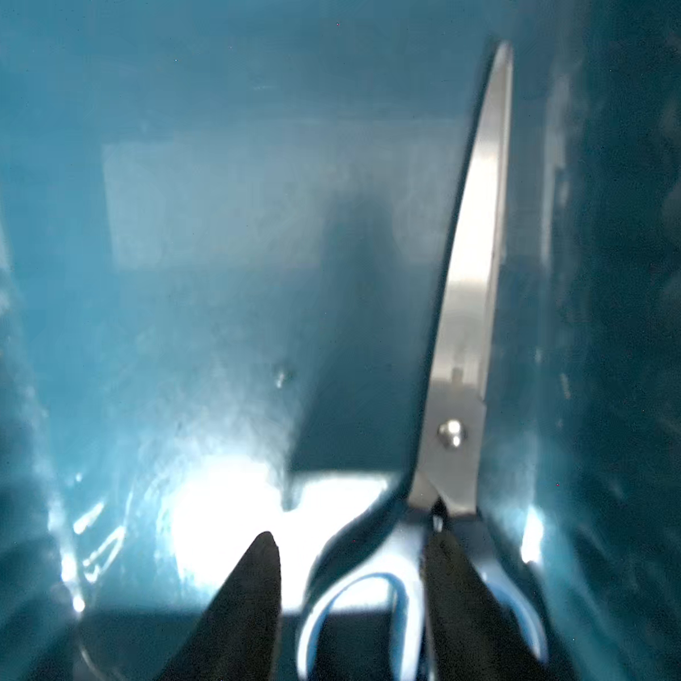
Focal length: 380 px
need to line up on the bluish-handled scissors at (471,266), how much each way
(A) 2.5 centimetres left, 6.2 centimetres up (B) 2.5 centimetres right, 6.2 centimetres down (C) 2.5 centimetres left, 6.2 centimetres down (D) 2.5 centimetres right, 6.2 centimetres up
D
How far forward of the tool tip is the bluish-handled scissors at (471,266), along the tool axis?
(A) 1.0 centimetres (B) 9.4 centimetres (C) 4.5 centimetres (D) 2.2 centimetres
D
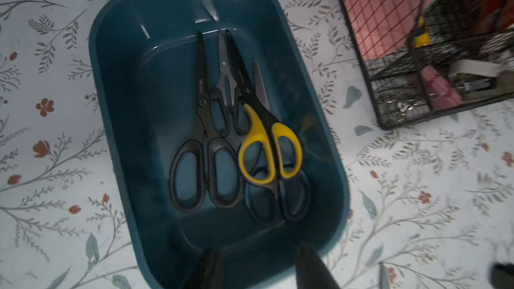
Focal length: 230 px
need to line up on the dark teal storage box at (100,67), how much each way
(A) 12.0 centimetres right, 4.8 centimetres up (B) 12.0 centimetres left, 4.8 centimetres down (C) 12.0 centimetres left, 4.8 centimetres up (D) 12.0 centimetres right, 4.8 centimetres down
C
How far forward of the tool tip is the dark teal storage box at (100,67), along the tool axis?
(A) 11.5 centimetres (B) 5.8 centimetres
A
